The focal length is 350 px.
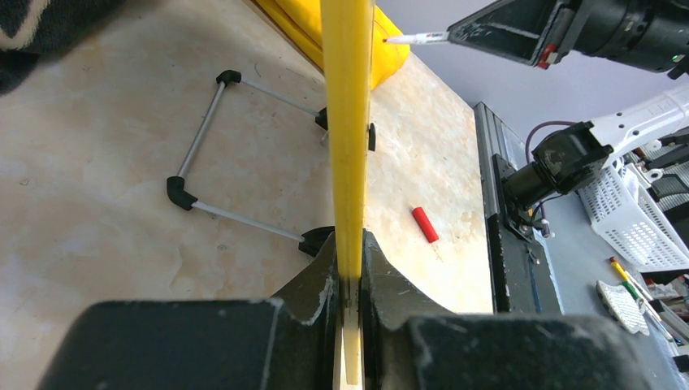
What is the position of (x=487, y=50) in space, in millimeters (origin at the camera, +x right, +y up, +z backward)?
(129, 136, -330)

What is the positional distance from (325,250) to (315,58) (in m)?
0.37

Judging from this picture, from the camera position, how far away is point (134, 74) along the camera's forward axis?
26.5 centimetres

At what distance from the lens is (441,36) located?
332 mm

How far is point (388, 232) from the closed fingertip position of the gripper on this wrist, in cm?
21.1

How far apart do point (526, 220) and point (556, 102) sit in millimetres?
395

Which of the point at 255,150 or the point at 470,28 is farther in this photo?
the point at 470,28

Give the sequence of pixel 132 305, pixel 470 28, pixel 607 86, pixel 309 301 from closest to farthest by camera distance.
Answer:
pixel 132 305 → pixel 309 301 → pixel 470 28 → pixel 607 86

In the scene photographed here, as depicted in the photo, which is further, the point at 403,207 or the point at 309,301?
the point at 403,207

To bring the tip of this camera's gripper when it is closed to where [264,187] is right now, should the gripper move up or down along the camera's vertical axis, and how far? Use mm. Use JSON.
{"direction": "up", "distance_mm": 26}

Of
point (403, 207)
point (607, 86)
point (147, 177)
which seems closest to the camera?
point (147, 177)

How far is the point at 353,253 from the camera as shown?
9.4cm

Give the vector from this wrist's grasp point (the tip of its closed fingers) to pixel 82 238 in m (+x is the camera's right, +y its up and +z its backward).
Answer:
(-0.145, -0.004, -0.038)

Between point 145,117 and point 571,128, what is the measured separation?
0.55 m

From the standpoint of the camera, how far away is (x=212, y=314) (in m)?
0.03

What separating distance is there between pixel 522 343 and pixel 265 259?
0.23m

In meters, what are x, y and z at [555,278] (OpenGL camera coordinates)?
(0.324, -0.132, -0.550)

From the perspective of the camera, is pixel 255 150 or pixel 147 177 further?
pixel 255 150

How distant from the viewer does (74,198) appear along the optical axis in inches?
7.68

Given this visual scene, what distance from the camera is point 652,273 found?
3.149 ft

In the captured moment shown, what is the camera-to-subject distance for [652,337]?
640 mm

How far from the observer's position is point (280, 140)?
12.90 inches

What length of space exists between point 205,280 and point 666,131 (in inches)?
24.04

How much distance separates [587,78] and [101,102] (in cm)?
87.4

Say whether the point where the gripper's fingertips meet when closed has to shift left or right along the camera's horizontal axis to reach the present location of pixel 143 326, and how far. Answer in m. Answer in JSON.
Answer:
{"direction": "left", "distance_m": 0.019}

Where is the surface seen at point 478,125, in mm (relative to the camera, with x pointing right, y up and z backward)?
(277, 150, -755)

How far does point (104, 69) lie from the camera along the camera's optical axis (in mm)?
251
